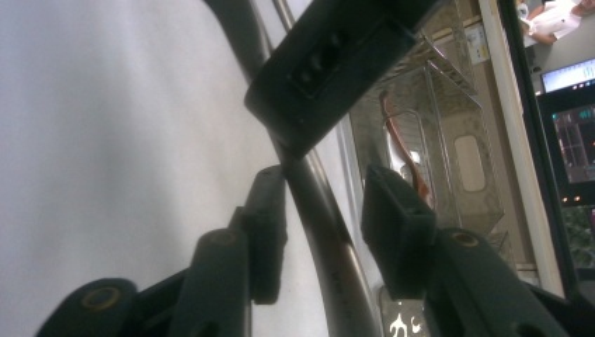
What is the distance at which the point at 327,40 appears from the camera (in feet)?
0.214

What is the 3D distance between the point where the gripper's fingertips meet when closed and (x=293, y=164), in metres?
0.035

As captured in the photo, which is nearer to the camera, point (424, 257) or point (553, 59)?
point (424, 257)

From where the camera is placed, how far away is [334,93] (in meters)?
0.073

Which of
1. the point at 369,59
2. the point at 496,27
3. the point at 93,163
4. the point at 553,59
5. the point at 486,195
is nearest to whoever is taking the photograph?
the point at 369,59

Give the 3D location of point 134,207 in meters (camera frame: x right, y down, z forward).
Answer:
(-0.067, 0.016, 0.126)

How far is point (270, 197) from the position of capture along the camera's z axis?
7.9 centimetres

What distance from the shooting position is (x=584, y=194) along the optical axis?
4.474 ft

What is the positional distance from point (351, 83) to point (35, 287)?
0.117 m

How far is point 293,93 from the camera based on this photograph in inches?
2.46

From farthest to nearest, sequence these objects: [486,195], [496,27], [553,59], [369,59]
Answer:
[553,59] > [496,27] > [486,195] > [369,59]

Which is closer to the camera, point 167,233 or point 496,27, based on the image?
point 167,233

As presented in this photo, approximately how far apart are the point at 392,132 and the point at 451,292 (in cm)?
22.5

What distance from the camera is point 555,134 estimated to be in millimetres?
1413

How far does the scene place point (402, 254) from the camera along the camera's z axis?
0.073 meters

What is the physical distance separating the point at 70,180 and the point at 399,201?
0.372 feet

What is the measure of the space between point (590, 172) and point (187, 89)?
180.4 cm

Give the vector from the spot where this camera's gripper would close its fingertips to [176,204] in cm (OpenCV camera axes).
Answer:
(-6.4, 1.0, 2.7)

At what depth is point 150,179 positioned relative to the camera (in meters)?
0.133

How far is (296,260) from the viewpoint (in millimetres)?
195

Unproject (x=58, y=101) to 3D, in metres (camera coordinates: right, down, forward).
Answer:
(-0.088, -0.025, 0.112)

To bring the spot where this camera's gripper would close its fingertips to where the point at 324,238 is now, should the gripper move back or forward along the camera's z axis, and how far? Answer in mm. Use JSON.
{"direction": "back", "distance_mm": 31}

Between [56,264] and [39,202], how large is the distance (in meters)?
0.022

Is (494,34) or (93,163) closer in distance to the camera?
(93,163)

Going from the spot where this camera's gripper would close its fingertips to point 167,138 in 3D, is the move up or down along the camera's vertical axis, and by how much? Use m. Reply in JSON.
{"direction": "up", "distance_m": 0.021}

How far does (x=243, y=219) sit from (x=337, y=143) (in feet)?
0.635

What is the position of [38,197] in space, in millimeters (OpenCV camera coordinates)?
(-88, 10, 103)
